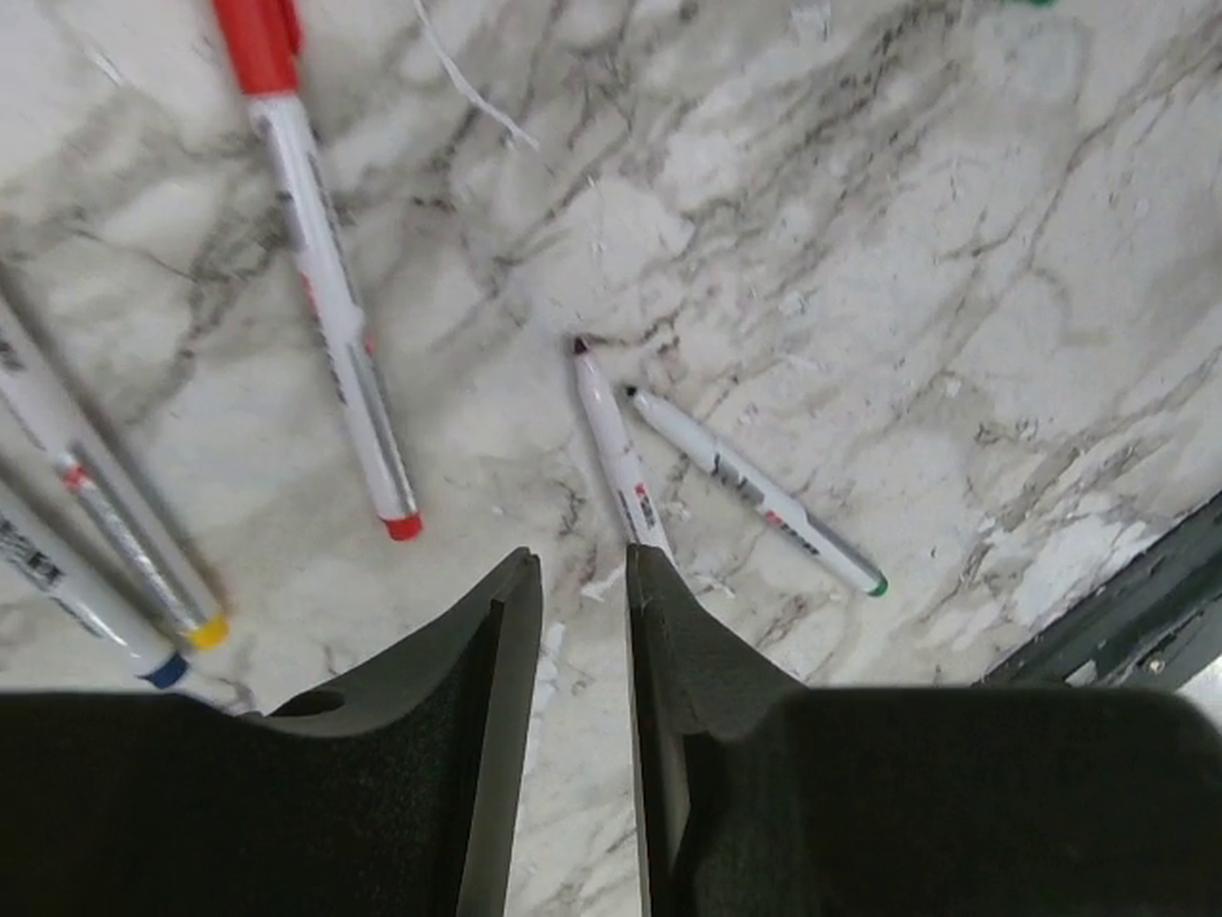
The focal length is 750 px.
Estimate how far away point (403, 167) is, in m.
0.158
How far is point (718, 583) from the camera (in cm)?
24.5
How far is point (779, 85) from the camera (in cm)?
17.9
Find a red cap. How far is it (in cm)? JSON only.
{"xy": [260, 29], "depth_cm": 13.0}
